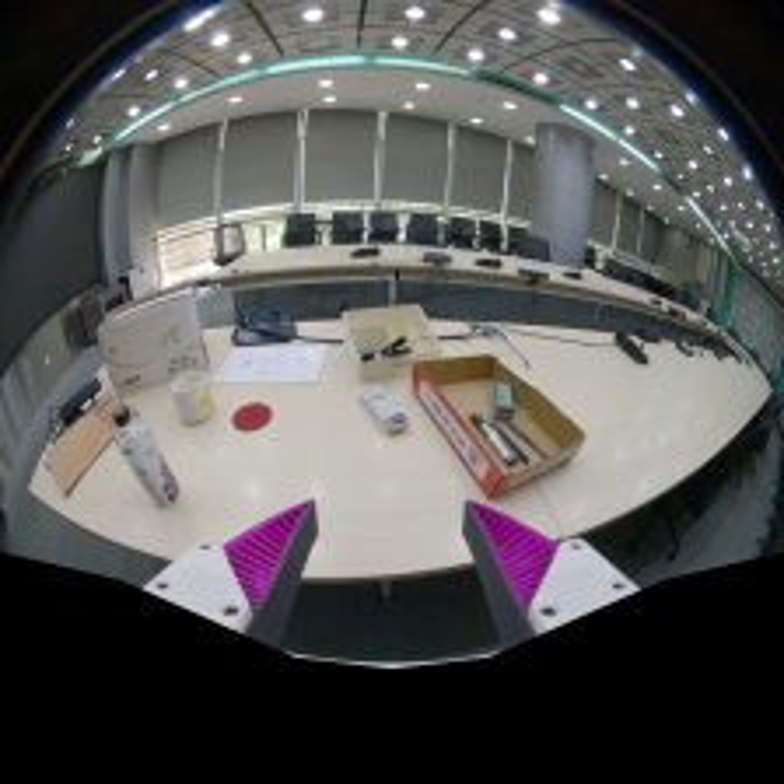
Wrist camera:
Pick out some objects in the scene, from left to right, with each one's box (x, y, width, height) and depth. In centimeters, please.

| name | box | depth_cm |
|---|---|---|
| white box | [98, 290, 112, 109] | 60.5 |
| white bottle | [112, 406, 66, 102] | 38.0 |
| white paper cup | [172, 371, 42, 53] | 53.9 |
| white paper sheet | [214, 343, 112, 42] | 79.3 |
| red round coaster | [231, 402, 42, 28] | 60.1 |
| black office chair | [284, 214, 38, 34] | 418.0 |
| black office chair | [332, 214, 32, 31] | 447.1 |
| white box | [343, 304, 98, 78] | 77.8 |
| white remote control | [360, 385, 50, 49] | 65.0 |
| black office chair | [368, 210, 31, 32] | 469.6 |
| black office chair | [406, 214, 35, 31] | 477.0 |
| orange cardboard box | [413, 357, 171, 140] | 73.4 |
| black office chair | [448, 217, 28, 31] | 508.1 |
| black office chair | [480, 220, 24, 32] | 540.1 |
| green small box | [494, 382, 20, 38] | 66.6 |
| black office chair | [518, 234, 32, 28] | 320.4 |
| black office chair | [602, 259, 24, 25] | 315.6 |

